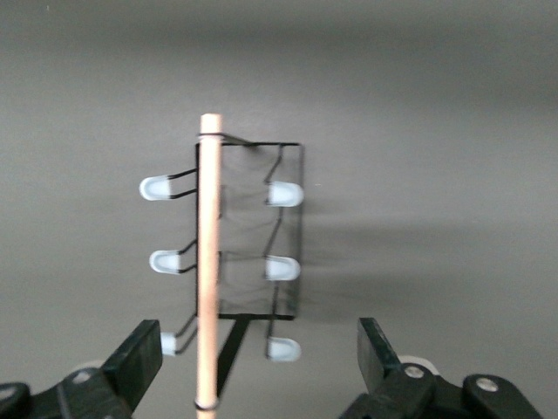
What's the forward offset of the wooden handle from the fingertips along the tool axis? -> 9.0 centimeters.
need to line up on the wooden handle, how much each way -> Left by 4.1 centimeters, up by 10.5 centimeters.
